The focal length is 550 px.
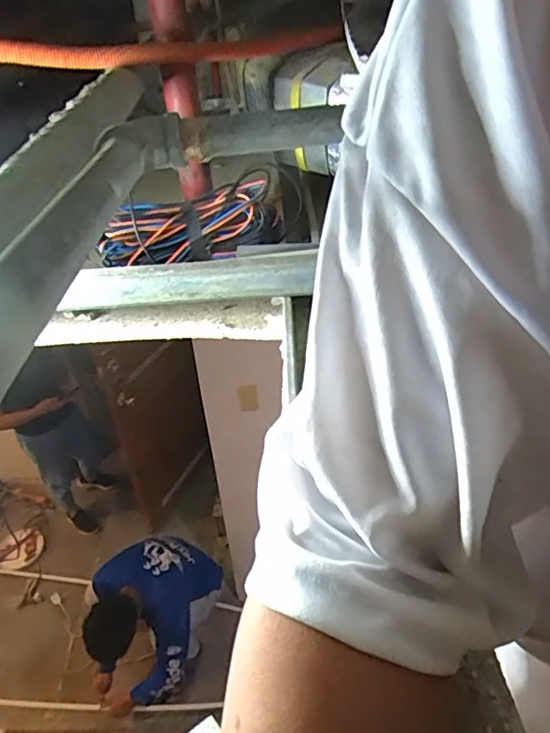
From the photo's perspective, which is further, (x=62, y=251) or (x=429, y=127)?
(x=62, y=251)

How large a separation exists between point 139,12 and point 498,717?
4.860ft

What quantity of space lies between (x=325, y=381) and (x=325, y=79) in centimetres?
62.0

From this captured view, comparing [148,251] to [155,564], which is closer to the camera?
[148,251]

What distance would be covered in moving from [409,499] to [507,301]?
88mm

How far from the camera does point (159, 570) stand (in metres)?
2.146

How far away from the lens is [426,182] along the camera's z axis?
0.522 feet

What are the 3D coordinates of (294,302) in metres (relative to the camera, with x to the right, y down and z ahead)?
(0.020, -0.068, 0.576)

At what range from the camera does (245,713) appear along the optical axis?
0.202 metres

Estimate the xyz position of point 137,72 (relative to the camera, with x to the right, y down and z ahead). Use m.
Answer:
(-0.143, -0.306, 0.568)

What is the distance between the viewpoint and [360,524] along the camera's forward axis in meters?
0.217

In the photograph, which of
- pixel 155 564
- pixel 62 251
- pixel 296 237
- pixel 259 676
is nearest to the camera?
pixel 62 251

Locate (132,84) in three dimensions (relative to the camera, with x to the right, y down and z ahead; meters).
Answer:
(-0.148, -0.294, 0.568)

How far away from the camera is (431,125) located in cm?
15.4

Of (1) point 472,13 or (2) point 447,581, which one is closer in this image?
(1) point 472,13

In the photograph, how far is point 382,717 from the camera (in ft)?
0.660

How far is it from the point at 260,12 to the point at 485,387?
1084mm

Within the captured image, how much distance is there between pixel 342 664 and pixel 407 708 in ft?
0.104

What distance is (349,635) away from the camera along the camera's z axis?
207mm

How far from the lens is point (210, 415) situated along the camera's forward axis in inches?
75.02

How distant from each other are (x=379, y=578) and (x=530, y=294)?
0.133 m

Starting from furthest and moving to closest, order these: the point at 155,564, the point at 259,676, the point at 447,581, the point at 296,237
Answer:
the point at 155,564, the point at 296,237, the point at 447,581, the point at 259,676

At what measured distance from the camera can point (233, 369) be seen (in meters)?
1.912
